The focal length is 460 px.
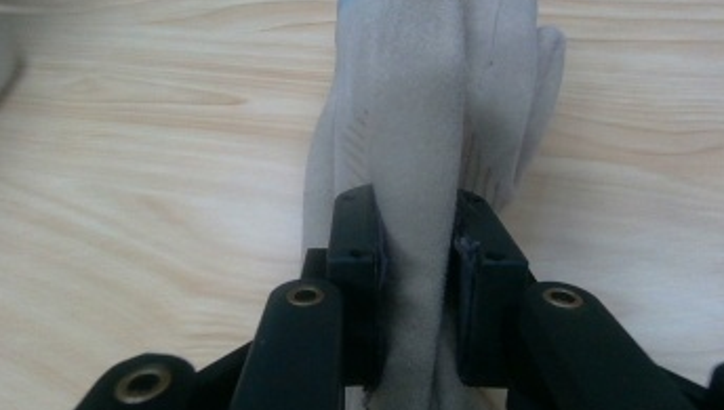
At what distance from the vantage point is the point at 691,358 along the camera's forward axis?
130 mm

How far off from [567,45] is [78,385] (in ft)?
0.764

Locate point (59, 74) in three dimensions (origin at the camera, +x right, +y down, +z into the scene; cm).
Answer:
(-17.0, -7.3, 25.5)

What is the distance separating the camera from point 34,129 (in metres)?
0.237

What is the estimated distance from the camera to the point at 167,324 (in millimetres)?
169

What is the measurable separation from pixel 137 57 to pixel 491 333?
0.804 feet

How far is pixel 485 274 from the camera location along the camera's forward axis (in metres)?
0.075

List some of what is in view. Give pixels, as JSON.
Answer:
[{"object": "beige suede glove", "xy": [432, 112]}]

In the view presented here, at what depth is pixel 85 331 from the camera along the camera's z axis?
0.175m

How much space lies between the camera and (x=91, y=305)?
0.589ft

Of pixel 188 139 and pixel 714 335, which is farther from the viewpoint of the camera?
pixel 188 139

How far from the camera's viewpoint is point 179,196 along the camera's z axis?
0.196 metres

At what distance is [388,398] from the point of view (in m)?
0.085

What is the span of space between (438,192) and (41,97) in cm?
25.4

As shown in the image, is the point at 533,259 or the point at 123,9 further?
the point at 123,9

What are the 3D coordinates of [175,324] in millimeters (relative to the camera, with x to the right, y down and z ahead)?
(-69, 44, 168)

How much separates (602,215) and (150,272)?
0.557 feet

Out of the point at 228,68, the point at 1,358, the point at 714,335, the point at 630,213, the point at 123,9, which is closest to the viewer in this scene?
the point at 714,335
